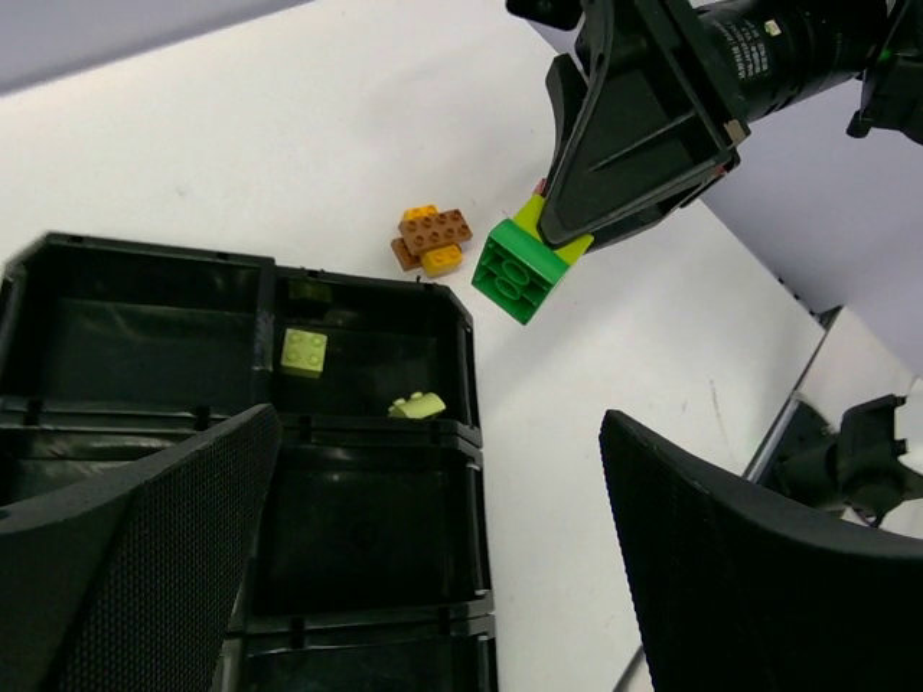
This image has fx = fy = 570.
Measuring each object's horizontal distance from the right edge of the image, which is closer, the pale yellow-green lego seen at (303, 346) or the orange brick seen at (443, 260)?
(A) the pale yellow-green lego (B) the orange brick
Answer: B
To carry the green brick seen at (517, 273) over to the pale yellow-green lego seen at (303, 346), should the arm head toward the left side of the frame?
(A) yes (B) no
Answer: A
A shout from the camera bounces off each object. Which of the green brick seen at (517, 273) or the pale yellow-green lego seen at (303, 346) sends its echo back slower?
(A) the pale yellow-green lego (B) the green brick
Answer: A
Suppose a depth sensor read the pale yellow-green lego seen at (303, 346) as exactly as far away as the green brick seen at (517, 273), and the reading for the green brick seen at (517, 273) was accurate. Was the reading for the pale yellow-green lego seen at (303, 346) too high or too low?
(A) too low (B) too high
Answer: A
